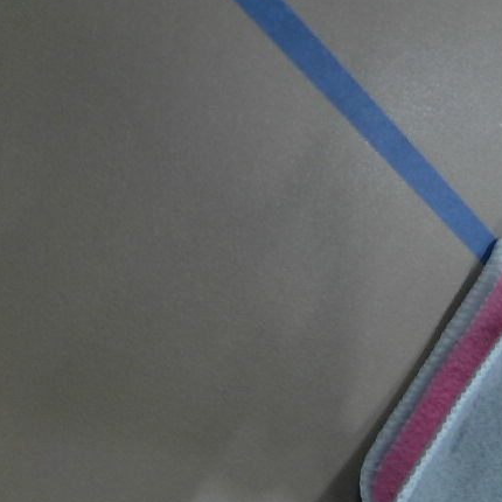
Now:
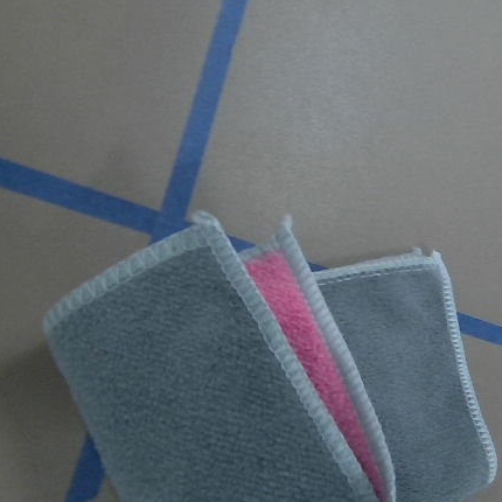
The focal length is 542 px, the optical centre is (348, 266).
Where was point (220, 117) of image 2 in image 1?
out of view
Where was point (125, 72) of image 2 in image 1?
out of view
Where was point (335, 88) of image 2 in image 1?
out of view
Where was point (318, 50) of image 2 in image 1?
out of view
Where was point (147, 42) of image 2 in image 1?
out of view
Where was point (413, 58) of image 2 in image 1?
out of view
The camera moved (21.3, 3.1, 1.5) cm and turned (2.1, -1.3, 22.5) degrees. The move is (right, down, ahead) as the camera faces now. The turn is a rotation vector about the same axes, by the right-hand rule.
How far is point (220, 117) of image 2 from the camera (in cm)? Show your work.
Same point in image 1: out of view, so can't triangulate
Depth by eye ≈ 23.3 cm
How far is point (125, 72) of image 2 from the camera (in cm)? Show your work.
Same point in image 1: out of view, so can't triangulate
Depth by eye ≈ 21.6 cm
